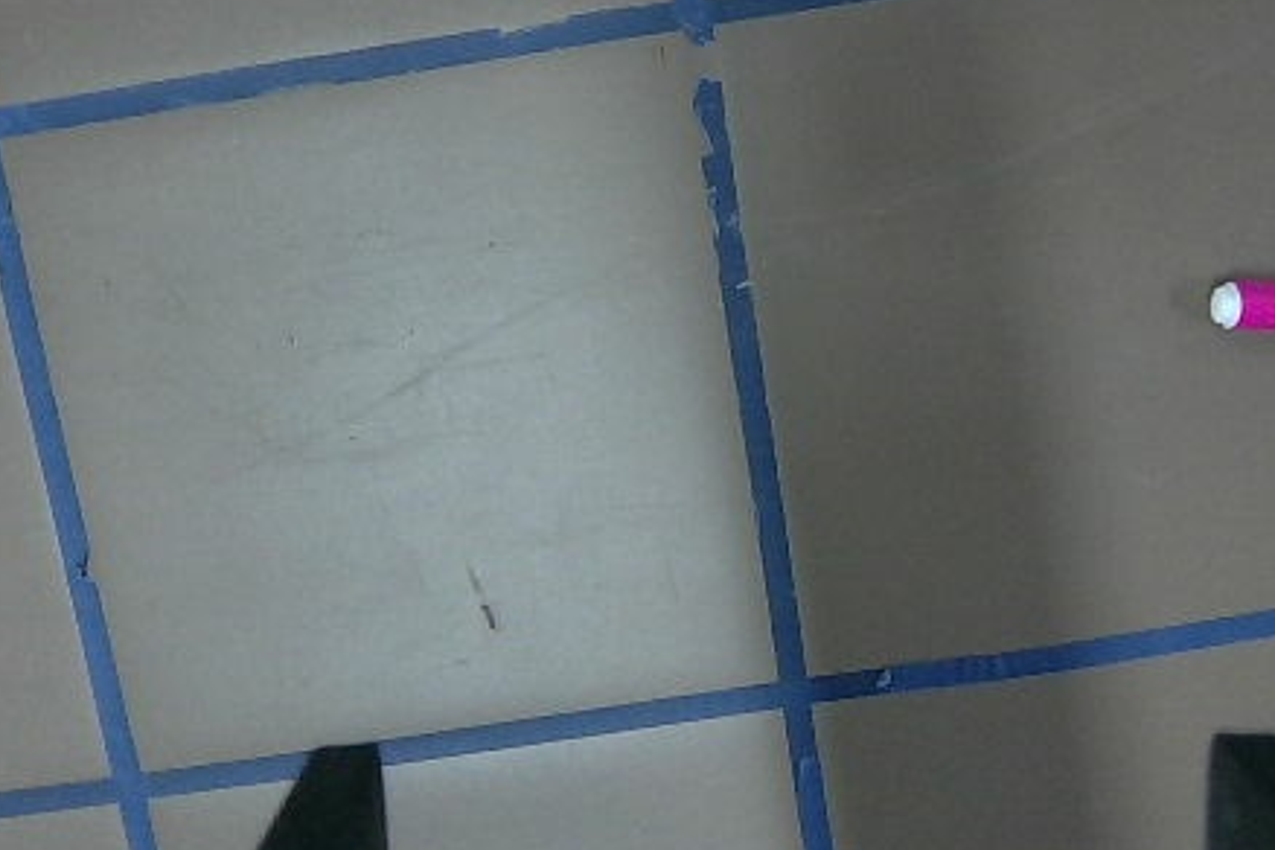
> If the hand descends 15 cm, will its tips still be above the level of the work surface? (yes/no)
yes
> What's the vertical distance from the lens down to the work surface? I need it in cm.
It's 44.7 cm up.
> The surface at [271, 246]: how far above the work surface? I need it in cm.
It's 0.0 cm up.
